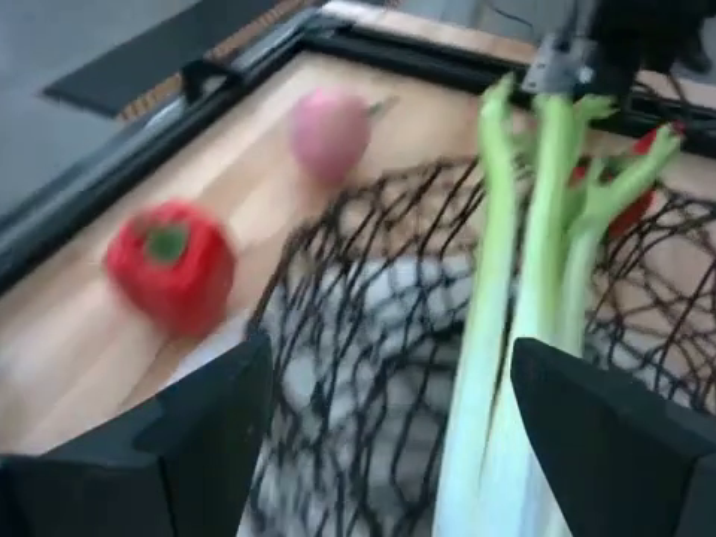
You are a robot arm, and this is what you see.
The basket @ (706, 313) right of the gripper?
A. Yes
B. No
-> A. Yes
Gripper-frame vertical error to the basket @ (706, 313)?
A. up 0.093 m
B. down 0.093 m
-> B. down 0.093 m
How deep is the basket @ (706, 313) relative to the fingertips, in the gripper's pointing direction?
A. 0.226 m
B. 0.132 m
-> A. 0.226 m
